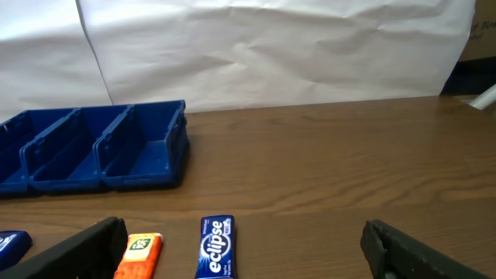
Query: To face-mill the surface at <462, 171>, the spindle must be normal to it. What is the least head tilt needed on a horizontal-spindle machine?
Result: 90 deg
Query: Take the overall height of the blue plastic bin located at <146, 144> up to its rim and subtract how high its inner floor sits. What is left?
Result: 8.0cm
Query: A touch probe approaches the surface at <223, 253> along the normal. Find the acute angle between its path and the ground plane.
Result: 88 deg
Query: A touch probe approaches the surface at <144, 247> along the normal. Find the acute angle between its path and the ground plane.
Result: 90 deg
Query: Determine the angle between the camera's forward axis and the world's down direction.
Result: 60 deg
